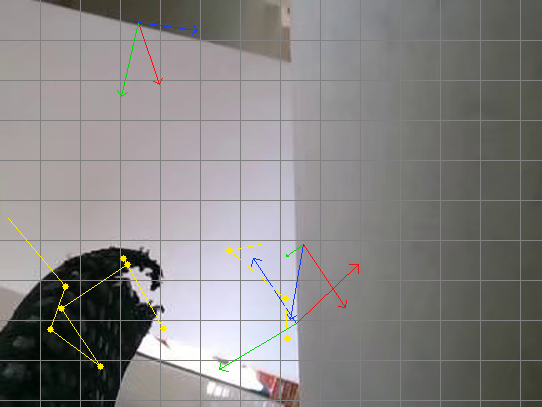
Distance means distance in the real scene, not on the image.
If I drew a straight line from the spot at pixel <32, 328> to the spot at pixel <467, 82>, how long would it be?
0.054m
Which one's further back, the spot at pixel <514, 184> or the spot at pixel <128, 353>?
the spot at pixel <128, 353>
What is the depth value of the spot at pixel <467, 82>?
0.048m
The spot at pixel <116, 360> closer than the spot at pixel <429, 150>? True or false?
false
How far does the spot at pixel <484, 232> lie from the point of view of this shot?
0.050m
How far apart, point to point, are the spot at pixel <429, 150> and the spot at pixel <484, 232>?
0.009m
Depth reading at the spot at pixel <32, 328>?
0.063m
